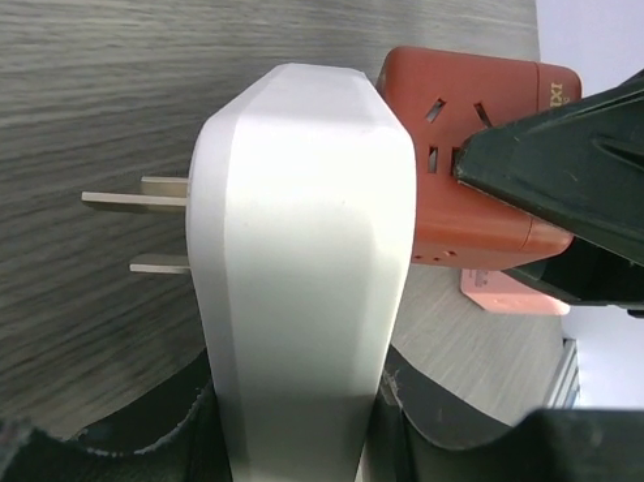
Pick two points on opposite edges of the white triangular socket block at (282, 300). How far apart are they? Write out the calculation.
Physical span ~ 3.0 cm
Edge pixels: (196, 294), (397, 308)
Span in pixels = sqrt((397 - 196)**2 + (308 - 294)**2) = 201 px
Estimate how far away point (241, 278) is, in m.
0.072
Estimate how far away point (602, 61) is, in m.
0.551
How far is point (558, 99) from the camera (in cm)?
14.4
